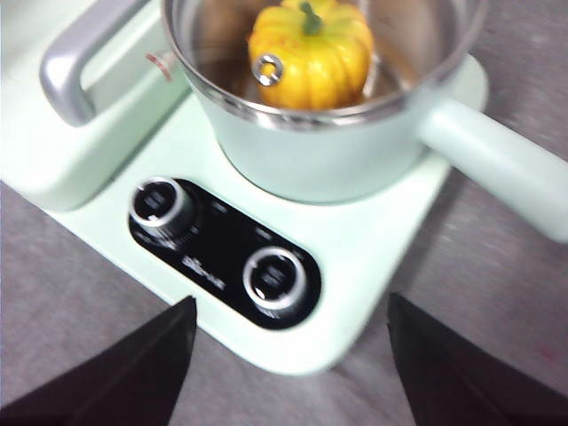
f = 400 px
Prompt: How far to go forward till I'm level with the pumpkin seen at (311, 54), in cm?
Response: That'd be 13.8 centimeters.

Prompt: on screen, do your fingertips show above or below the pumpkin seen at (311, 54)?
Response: In the camera image, the fingertips are below the pumpkin seen at (311, 54).

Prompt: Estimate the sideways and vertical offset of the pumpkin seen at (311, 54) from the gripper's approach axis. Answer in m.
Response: Go 0.011 meters right and 0.073 meters up.

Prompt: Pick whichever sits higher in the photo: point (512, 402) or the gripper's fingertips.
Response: The gripper's fingertips are higher in the photo.

